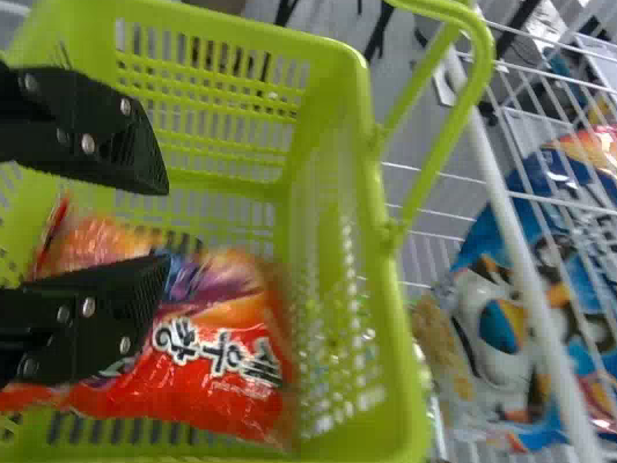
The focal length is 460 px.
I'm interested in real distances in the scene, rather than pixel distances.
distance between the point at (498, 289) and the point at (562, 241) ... 7.6 centimeters
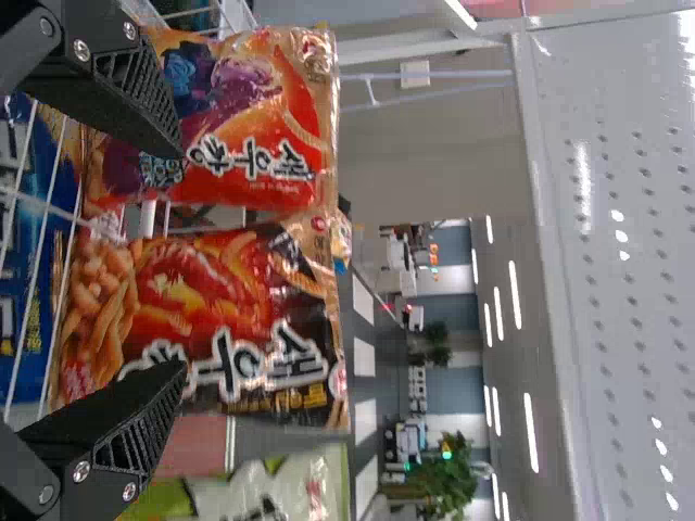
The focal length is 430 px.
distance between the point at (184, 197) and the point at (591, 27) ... 36.6 centimeters
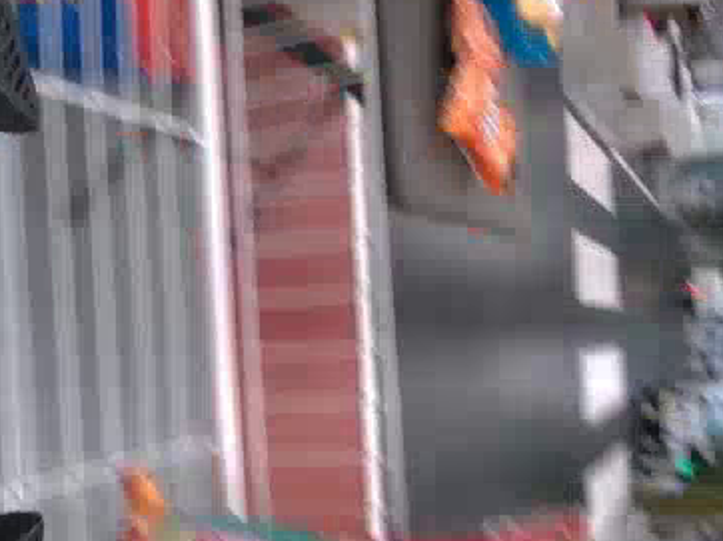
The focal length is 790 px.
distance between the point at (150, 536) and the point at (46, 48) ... 24.3 centimeters
